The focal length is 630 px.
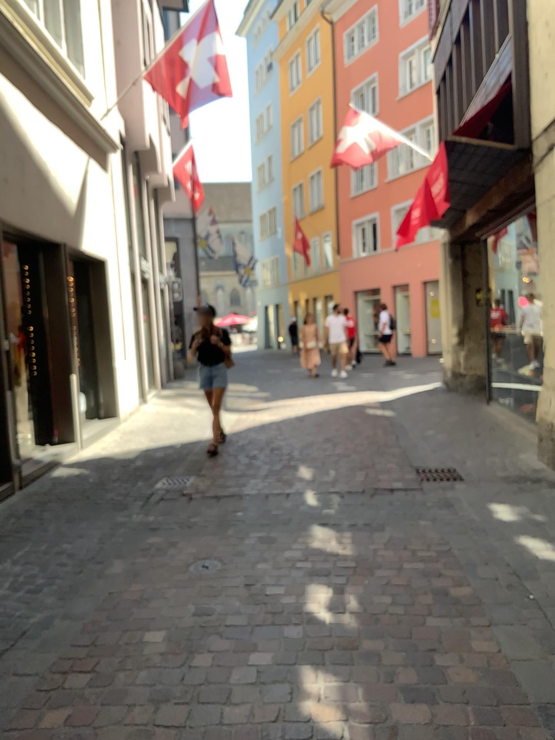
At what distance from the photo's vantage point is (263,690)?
231 centimetres

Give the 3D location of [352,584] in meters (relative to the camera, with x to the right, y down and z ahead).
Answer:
(0.38, 1.11, 3.23)

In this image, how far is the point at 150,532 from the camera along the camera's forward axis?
4246 mm

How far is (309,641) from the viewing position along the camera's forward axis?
8.71 ft

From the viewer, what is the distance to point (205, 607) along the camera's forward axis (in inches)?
120

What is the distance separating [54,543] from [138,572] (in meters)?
0.87

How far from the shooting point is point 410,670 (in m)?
2.42

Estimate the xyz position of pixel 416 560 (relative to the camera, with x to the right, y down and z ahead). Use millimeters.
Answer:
(770, 1080, 3512)

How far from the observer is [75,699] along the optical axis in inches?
93.3

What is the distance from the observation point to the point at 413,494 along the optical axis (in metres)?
4.88

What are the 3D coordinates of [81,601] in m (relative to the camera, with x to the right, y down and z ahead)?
(-1.02, 1.20, 3.23)

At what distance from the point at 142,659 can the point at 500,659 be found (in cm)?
146

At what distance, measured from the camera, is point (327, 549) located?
3.75m

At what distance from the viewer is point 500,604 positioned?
296 centimetres
